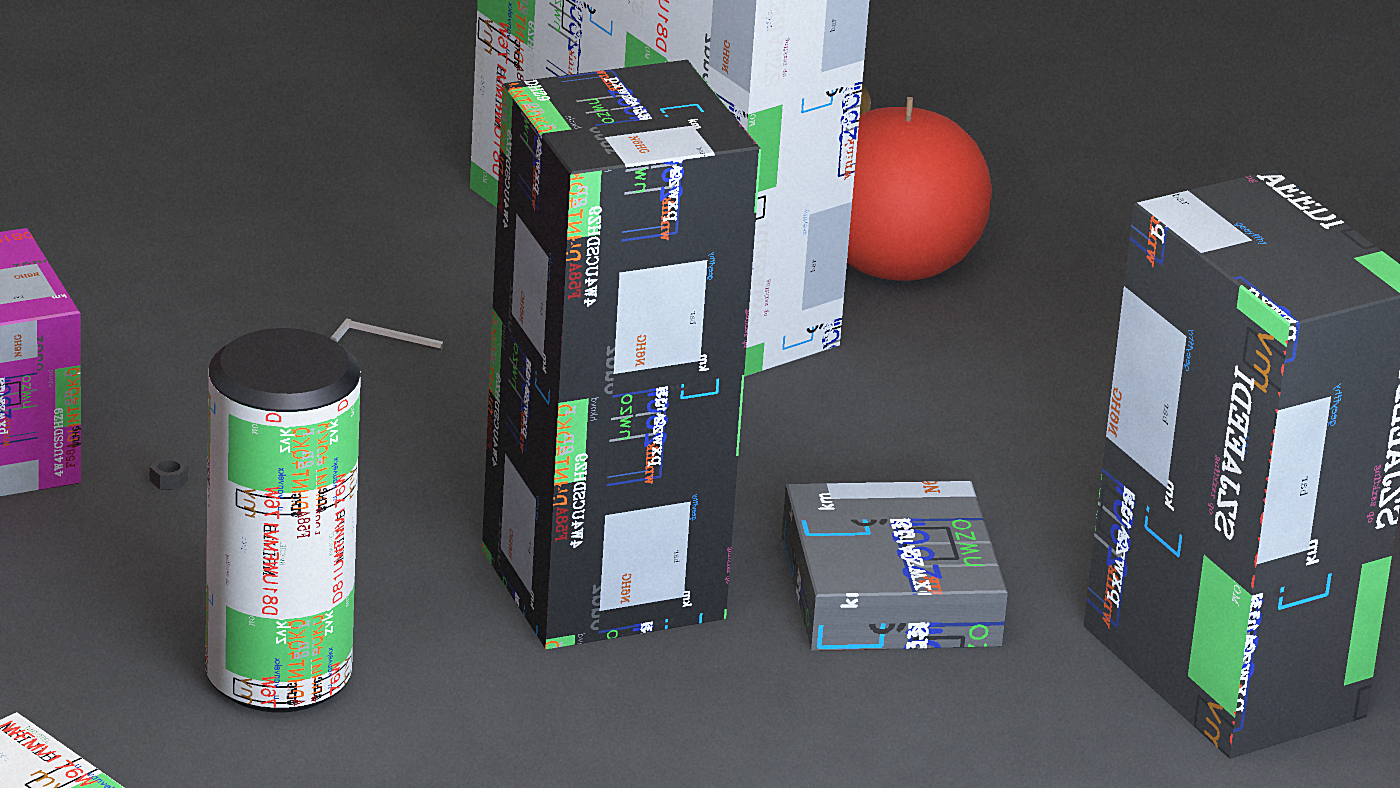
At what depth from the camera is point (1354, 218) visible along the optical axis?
2.173 meters

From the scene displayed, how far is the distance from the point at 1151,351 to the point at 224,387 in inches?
13.09

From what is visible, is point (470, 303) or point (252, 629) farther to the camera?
point (470, 303)

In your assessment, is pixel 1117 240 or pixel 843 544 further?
pixel 1117 240

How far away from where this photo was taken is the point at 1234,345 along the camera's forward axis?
175.4 centimetres

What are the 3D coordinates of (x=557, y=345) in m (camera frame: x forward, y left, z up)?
(1.786, 0.051, 0.017)

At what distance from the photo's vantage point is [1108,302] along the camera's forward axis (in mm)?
2097

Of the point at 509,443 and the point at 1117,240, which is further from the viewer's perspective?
the point at 1117,240

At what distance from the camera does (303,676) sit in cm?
179.5

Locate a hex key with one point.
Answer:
[386,334]

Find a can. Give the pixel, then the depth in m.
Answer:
(281, 518), 1.758 m

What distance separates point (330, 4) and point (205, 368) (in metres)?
0.329

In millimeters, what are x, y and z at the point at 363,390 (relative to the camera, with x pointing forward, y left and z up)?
(2001, 134, 1)

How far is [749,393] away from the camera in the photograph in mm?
2016

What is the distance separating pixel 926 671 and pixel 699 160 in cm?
22.1

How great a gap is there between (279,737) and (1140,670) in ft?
1.049

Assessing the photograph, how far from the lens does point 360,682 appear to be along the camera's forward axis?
1.825 metres

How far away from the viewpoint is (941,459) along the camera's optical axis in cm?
198.2

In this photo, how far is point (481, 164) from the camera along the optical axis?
213.4 cm
